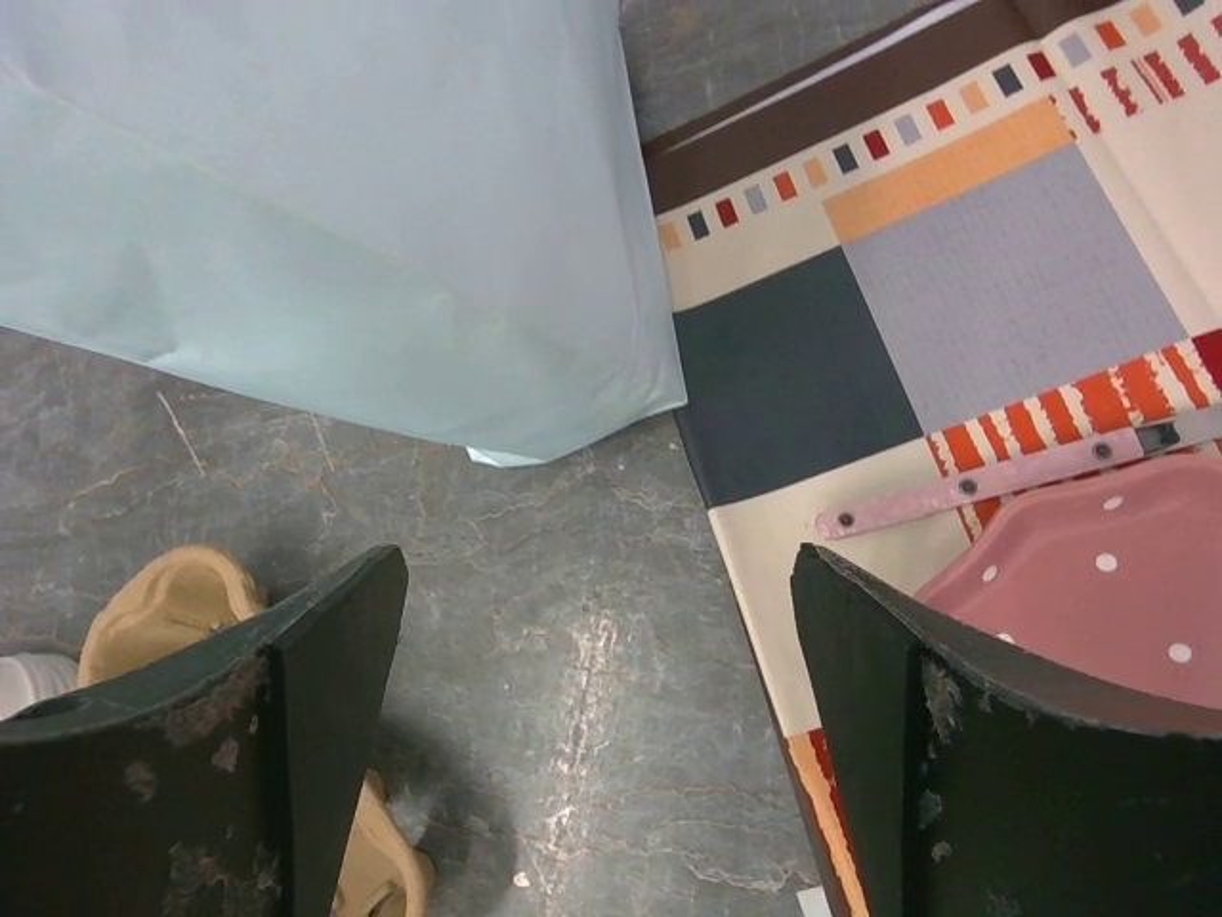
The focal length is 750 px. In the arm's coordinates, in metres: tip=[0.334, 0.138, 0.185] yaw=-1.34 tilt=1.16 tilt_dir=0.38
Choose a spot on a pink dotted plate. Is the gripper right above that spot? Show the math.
Pink dotted plate: pixel (1096, 574)
Going straight down, the gripper lands at: (738, 615)
Offset right in the image ≈ 0.127 m
Offset up in the image ≈ 0.009 m
Image right, in the arm's axes = (cos(yaw), sin(yaw)) = (cos(-1.34), sin(-1.34)) = (0.229, -0.973)
Image up, in the arm's axes = (-sin(yaw), cos(yaw)) = (0.973, 0.229)
Move = offset right × image right + offset up × image up = 0.127 × (0.229, -0.973) + 0.009 × (0.973, 0.229) = (0.038, -0.122) m
Target = tip + move = (0.334, 0.138) + (0.038, -0.122) = (0.372, 0.016) m
Length of the move = √(0.038² + (-0.122)²) = 0.128 m
Lined up (within 0.02 m)? 0.128 ≥ 0.02, so no
